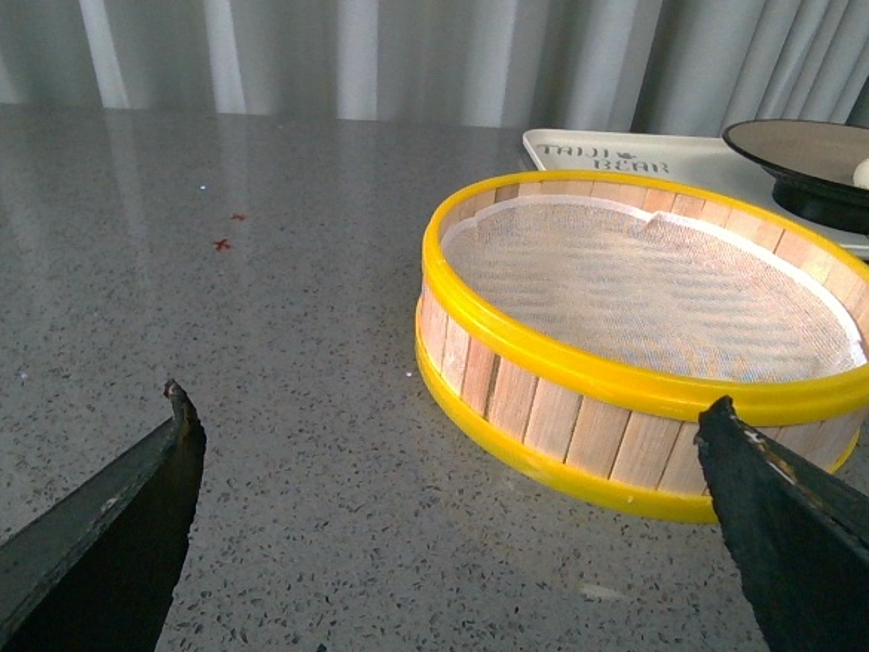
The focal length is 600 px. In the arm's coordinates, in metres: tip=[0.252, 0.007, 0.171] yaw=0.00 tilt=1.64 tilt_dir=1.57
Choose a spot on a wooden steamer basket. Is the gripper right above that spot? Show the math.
Wooden steamer basket: pixel (599, 428)
Spot straight below the gripper: below the image
Error right in the image ≈ 0.071 m
Error up in the image ≈ 0.094 m
Image right, in the arm's axes = (cos(yaw), sin(yaw)) = (cos(0.00), sin(0.00)) = (1.000, 0.000)
Image up, in the arm's axes = (-sin(yaw), cos(yaw)) = (0.000, 1.000)
Move = error right · image right + error up · image up = 0.071 · (1.000, 0.000) + 0.094 · (0.000, 1.000) = (0.071, 0.094) m
New position = tip + move = (0.252, 0.007) + (0.071, 0.094) = (0.323, 0.101) m
Length of the move = √(0.071² + 0.094²) = 0.118 m
Lined up (within 0.02 m)? 0.118 ≥ 0.02, so no
